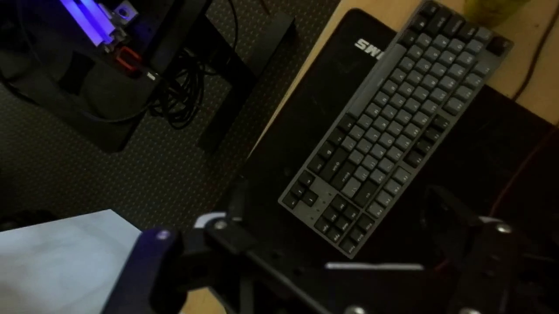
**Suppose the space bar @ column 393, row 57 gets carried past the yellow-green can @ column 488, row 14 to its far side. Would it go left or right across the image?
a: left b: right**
b

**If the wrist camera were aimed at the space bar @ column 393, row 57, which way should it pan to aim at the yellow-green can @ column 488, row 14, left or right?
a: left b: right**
b

